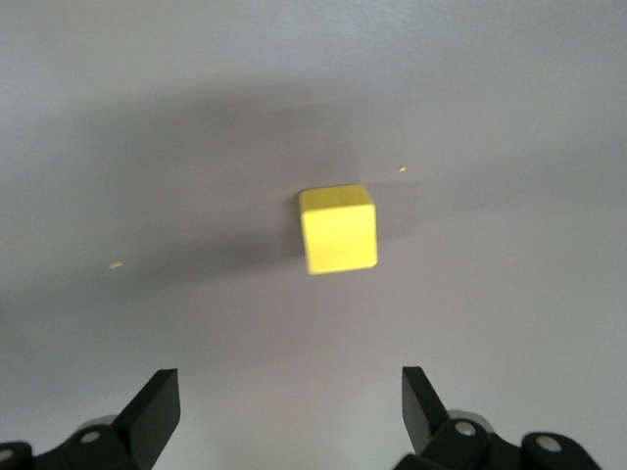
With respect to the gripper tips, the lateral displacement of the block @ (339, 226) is 27 millimeters right.
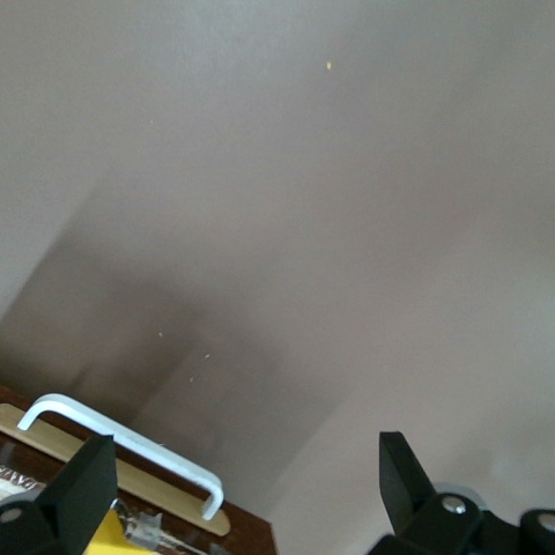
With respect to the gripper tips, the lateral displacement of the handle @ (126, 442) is 100 millimeters left.
